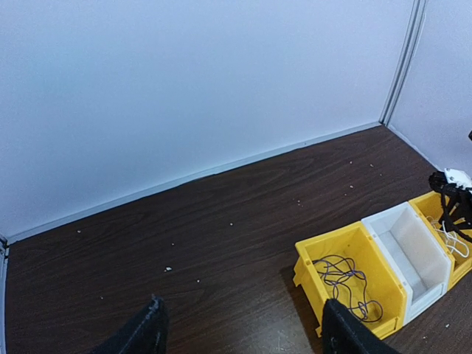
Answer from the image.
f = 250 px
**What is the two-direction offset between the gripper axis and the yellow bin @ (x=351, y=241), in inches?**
6.9 right and 6.0 down

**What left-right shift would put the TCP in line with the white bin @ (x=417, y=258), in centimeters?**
31.5 right

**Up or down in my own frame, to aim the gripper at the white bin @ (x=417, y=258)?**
down

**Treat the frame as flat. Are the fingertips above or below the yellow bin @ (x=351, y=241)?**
below

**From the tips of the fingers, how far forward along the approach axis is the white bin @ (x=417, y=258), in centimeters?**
21.5

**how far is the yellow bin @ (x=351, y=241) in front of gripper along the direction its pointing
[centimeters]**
24.0

